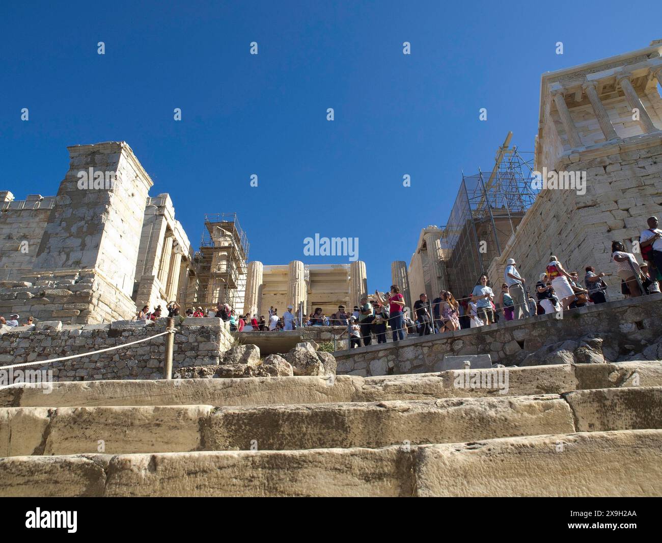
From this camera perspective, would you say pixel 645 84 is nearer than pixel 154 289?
Yes

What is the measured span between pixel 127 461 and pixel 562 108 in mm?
16015

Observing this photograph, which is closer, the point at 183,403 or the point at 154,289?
the point at 183,403

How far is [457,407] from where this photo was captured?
3.09 m

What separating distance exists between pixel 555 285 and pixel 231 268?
18.9m

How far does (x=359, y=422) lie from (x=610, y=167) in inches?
503

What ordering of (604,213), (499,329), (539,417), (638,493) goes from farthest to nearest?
(604,213) → (499,329) → (539,417) → (638,493)

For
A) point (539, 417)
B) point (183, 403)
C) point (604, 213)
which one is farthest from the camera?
point (604, 213)

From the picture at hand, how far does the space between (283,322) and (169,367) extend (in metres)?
6.68

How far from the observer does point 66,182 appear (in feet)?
39.2

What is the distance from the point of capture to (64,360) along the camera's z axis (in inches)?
376

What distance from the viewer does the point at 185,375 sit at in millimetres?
8203

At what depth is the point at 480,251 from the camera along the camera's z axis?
18750mm

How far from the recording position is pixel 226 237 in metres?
25.5

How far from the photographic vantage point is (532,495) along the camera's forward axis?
2.34m

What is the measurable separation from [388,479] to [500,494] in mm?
580

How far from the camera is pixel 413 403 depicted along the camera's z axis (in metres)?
3.21

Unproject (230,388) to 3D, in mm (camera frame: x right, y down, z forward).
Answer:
(-875, 1019, 3949)

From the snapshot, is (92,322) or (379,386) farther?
(92,322)

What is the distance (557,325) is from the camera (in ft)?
27.7

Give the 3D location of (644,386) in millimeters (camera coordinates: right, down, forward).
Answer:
(2324, 852, 3359)

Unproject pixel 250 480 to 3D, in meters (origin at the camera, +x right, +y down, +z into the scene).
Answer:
(-0.45, 1.16, 2.53)

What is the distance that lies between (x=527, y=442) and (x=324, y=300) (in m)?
26.3
